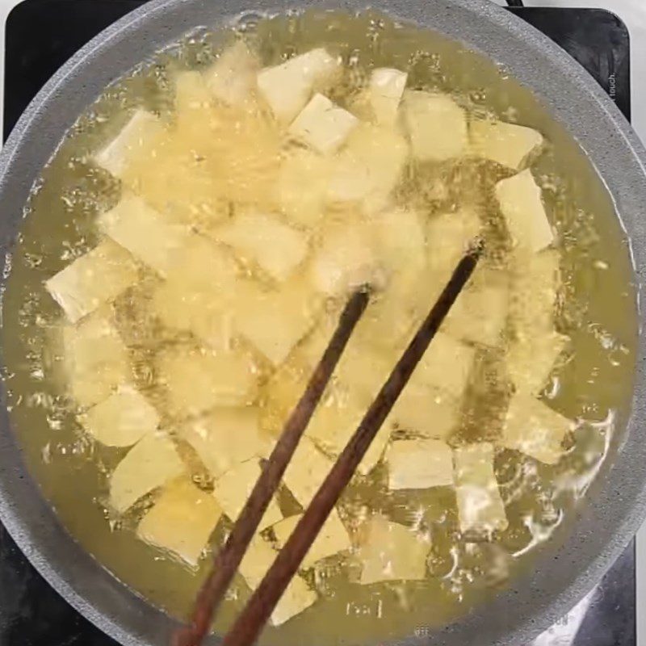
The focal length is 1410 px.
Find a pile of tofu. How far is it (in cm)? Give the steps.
Position in the image: (284, 299)
Edge pixels: (288, 618), (316, 49)
Apparent span = sqrt((316 - 288)^2 + (618 - 49)^2) = 570 px
True span ≈ 24.0 cm
Depth = focal length * true span / apparent span = 1410 * 24.0 / 570 = 59.4 cm
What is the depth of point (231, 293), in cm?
59.1
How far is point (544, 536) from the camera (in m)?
0.608
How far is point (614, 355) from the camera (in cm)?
60.6
